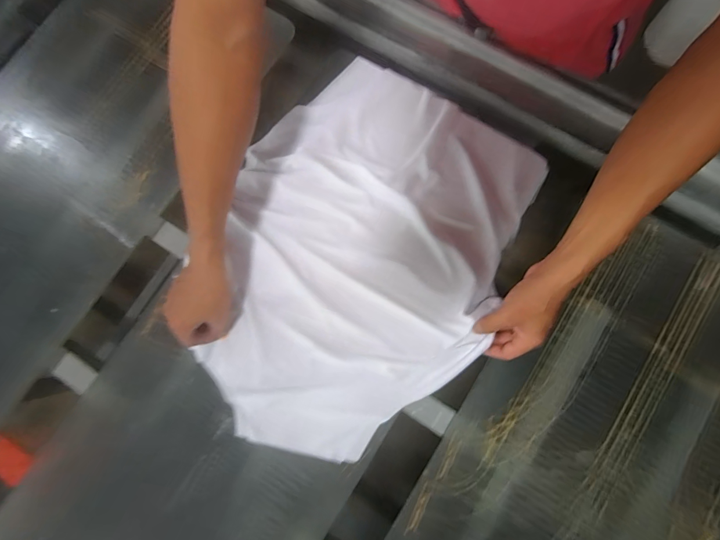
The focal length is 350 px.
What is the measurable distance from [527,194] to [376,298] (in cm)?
28.0

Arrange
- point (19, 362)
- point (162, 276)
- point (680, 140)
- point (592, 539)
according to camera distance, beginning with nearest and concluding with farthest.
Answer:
point (680, 140)
point (592, 539)
point (19, 362)
point (162, 276)

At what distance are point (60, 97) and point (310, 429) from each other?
2.227 ft

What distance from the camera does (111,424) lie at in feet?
1.617

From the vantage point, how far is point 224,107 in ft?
1.152

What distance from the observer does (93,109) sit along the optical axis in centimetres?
57.8

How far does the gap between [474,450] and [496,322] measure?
0.611 ft

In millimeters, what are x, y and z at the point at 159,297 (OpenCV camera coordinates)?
(-306, 41, 529)

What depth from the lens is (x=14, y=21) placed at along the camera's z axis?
0.615m

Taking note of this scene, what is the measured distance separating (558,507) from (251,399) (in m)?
0.440

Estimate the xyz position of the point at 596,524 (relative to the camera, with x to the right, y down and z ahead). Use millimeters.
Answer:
(311, 334, 456)

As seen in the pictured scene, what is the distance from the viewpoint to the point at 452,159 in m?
0.538

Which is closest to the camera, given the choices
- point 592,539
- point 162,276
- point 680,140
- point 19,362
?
point 680,140

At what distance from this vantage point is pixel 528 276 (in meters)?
0.432

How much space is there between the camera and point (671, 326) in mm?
486

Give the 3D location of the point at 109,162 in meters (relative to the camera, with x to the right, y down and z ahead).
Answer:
(-0.411, -0.176, 0.569)

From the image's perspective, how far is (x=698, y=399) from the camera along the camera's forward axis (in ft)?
1.553

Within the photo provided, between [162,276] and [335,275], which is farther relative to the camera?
[162,276]

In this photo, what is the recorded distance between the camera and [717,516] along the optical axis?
0.448 meters

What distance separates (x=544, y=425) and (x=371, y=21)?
0.692m

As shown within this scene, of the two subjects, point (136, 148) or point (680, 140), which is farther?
point (136, 148)

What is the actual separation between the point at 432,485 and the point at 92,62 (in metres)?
0.854

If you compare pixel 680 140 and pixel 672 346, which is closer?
pixel 680 140
